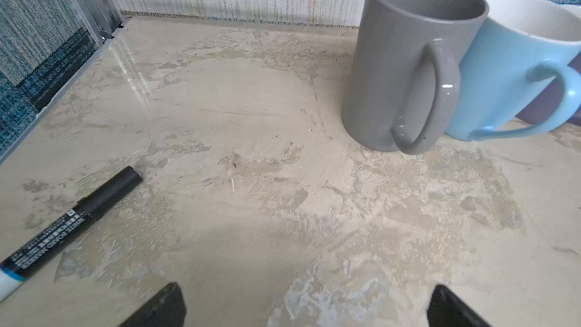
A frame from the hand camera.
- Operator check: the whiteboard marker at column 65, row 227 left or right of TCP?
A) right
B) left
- B) left
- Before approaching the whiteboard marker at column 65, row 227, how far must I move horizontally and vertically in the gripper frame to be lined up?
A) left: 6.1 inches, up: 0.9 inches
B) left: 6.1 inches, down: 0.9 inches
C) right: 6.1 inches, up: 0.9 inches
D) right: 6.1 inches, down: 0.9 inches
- B) left: 6.1 inches, down: 0.9 inches
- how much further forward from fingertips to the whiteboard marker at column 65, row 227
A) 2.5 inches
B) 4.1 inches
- A) 2.5 inches
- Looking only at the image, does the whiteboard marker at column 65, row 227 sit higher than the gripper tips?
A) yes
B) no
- A) yes
